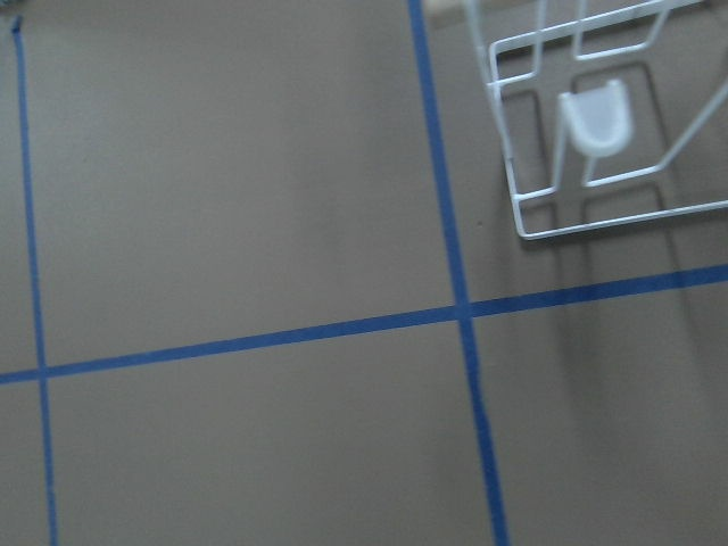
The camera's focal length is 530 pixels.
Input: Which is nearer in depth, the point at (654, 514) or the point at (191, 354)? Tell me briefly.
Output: Pretty sure it's the point at (654, 514).
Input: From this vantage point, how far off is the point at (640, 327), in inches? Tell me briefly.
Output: The point at (640, 327) sits about 12.3 inches away.
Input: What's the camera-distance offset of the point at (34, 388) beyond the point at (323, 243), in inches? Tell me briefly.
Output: Roughly 4.5 inches farther from the camera.
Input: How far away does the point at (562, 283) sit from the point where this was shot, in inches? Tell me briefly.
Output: Maybe 13.0 inches.
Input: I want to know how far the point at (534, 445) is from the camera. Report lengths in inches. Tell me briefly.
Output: It's 13.1 inches away.
